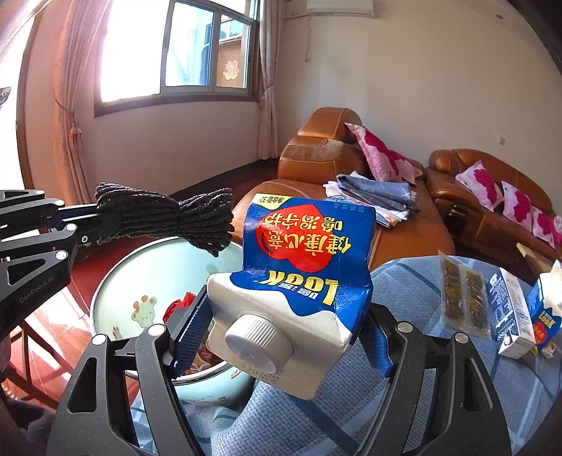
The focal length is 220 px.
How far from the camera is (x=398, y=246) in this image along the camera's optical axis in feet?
2.29

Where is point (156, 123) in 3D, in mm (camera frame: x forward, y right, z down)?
(1255, -879, -776)

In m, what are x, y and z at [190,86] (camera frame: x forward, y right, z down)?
(1.407, -0.724, -1.192)

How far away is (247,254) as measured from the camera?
0.382ft

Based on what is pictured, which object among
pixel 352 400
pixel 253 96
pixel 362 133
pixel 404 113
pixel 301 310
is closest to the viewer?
pixel 301 310

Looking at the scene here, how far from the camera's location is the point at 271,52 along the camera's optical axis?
1840mm

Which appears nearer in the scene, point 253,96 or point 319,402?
point 319,402

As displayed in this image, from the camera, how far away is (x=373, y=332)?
0.258 ft

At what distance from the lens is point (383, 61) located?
5.344 ft

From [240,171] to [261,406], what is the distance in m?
2.40

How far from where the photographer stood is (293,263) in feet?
0.34

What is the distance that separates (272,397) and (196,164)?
6.314 feet

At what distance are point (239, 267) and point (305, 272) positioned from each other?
207mm

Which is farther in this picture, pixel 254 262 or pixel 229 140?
pixel 229 140

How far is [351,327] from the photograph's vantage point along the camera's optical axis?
7.5 cm

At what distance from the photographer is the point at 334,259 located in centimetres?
9.1

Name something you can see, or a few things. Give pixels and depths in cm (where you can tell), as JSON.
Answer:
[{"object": "snack packet", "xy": [464, 295]}, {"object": "basin", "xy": [141, 274], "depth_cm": 26.5}, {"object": "flat blue box", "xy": [509, 316]}]

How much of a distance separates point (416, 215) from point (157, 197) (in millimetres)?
1016
